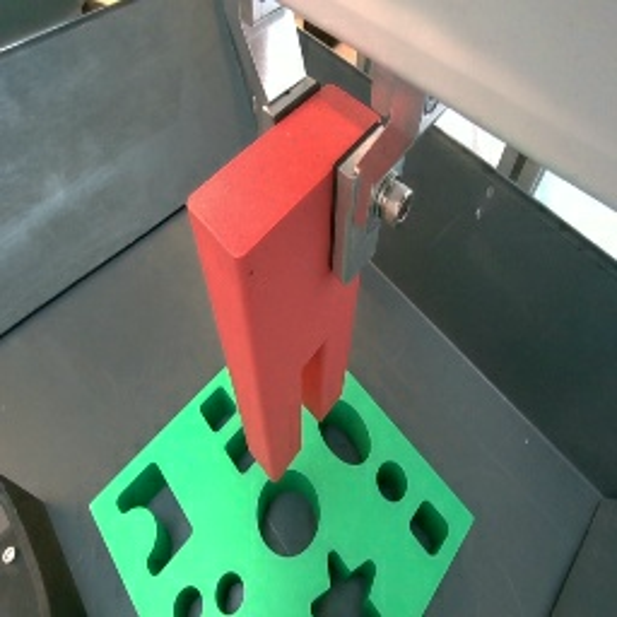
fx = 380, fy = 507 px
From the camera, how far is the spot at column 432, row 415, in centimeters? about 40.4 centimeters
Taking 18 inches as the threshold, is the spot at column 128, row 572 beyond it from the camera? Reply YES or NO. NO
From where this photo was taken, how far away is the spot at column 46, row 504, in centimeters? about 35.3 centimeters
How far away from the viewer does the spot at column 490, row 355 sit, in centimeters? about 41.5 centimeters
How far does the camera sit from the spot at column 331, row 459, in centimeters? about 33.0 centimeters
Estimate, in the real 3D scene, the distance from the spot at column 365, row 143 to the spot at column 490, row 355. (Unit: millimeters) about 365 millimeters
